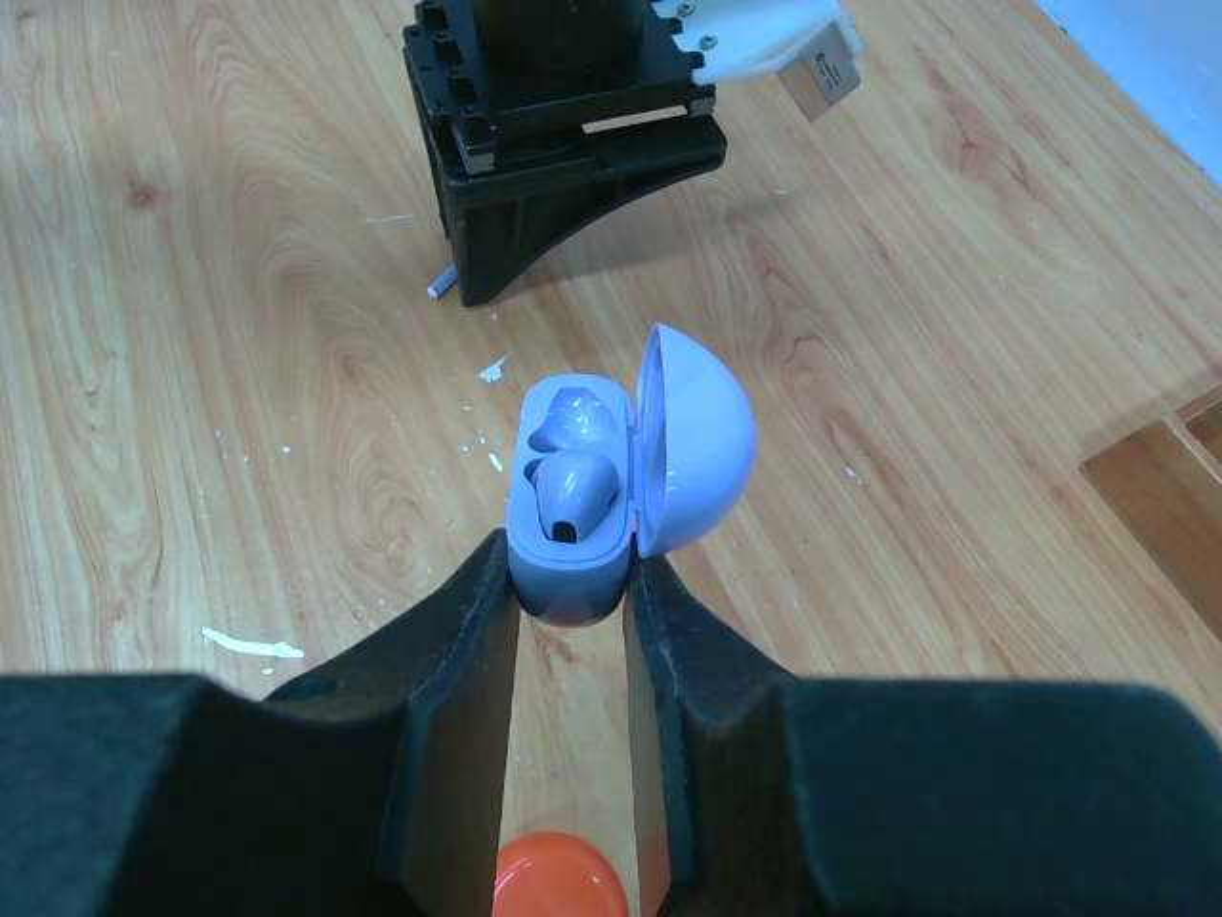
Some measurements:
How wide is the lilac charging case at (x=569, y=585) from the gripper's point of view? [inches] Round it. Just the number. 2
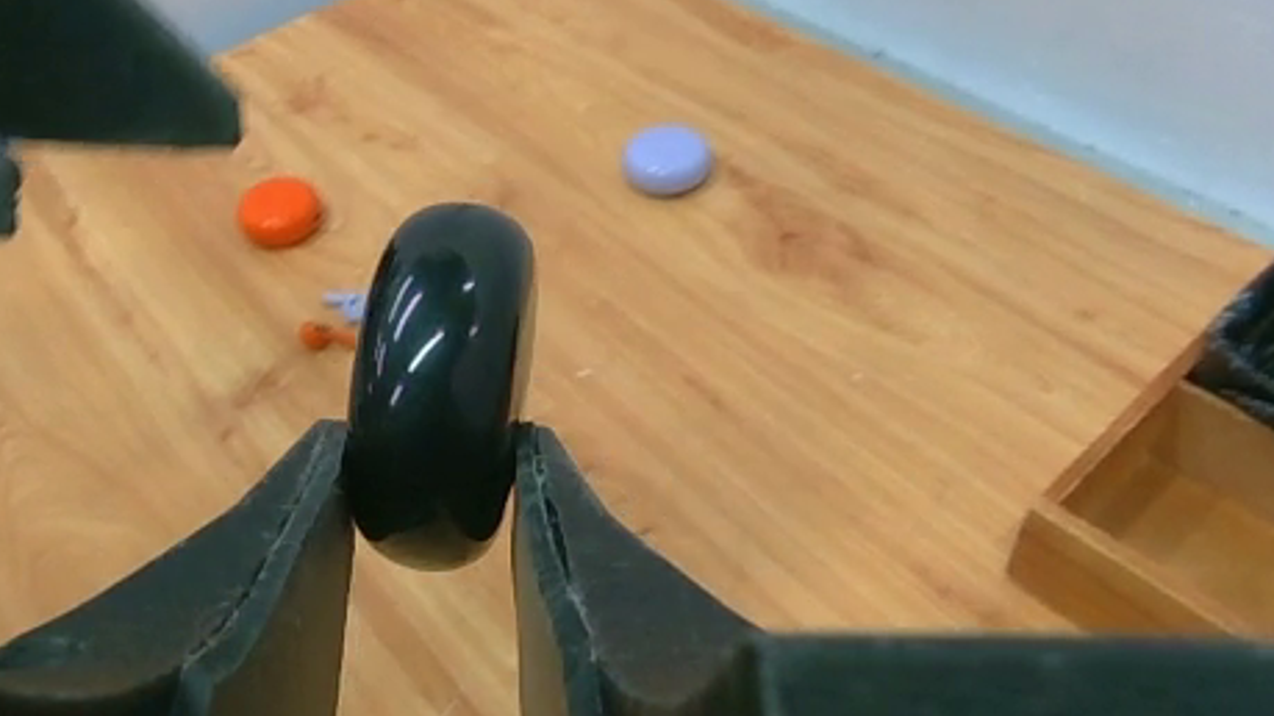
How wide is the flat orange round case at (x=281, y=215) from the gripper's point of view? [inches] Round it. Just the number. 2
